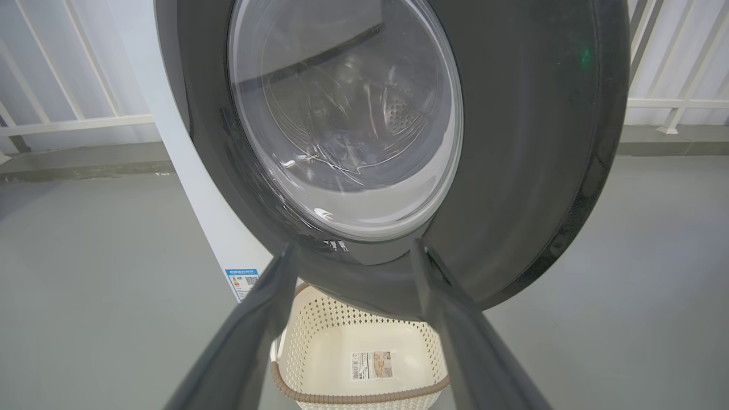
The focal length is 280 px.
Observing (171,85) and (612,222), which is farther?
(612,222)

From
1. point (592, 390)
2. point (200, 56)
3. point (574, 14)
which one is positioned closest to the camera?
point (574, 14)

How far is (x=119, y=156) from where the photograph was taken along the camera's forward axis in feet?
3.783

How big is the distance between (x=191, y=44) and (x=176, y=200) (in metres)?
0.896

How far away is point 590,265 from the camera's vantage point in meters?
0.682

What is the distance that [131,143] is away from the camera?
120.8cm

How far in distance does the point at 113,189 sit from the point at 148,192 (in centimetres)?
18.4

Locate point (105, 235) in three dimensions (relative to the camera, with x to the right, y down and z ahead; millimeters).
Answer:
(-837, 122, 878)

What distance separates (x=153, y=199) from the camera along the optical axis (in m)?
1.046

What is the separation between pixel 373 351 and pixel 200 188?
0.433 m

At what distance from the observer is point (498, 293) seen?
0.737 ft

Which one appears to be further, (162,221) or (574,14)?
(162,221)

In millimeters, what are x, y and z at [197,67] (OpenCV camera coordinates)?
(-192, -153, 318)

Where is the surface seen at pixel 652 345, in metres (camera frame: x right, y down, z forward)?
(0.571, 0.288, 0.503)

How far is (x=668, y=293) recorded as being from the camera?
596mm

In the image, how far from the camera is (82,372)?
0.523m

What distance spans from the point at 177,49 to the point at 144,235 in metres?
0.794

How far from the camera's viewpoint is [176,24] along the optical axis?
290 mm

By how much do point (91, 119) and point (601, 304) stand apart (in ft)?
5.856

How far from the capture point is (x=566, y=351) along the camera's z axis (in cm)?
51.1

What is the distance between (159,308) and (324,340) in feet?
1.369

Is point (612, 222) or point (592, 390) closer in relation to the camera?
point (592, 390)

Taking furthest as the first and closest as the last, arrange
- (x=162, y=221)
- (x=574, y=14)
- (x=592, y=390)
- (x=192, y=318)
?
(x=162, y=221), (x=192, y=318), (x=592, y=390), (x=574, y=14)
